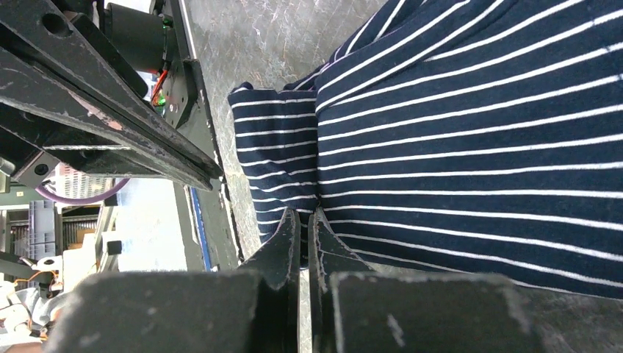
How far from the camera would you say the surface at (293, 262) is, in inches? I'd say 3.3 inches.
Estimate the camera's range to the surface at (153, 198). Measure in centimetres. Looks like 43.9 centimetres.
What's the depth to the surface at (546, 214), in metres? 0.092 metres or so.
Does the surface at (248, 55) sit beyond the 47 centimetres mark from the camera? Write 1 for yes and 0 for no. 0
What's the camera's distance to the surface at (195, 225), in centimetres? It's about 31.1 centimetres away.
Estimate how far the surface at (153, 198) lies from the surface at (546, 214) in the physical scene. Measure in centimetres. 45.0 centimetres or so.
